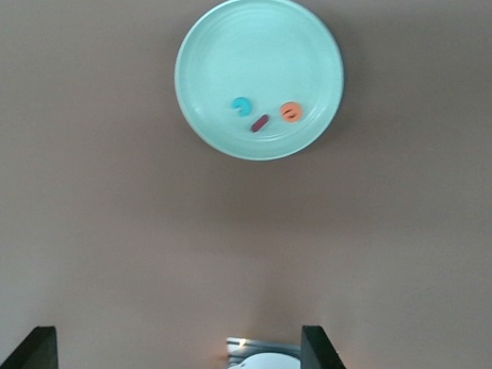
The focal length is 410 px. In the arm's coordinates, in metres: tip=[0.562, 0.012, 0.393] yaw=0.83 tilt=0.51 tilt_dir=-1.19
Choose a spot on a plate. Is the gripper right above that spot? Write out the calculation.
Plate: at (259, 65)
Where the gripper would land: (275, 63)
Gap right in the picture ≈ -0.019 m
Gap up in the picture ≈ -0.003 m
Picture right, in the arm's axes = (cos(yaw), sin(yaw)) = (cos(0.83), sin(0.83)) = (0.675, 0.738)
Picture up, in the arm's axes = (-sin(yaw), cos(yaw)) = (-0.738, 0.675)
Move = gap right × picture right + gap up × picture up = -0.019 × (0.675, 0.738) + (-0.003) × (-0.738, 0.675) = (-0.011, -0.016) m
New position = tip + move = (0.562, 0.012) + (-0.011, -0.016) = (0.551, -0.004) m
Length of the move = √((-0.011)² + (-0.016)²) = 0.019 m
Lined up (within 0.02 m)? 0.019 < 0.02, so yes
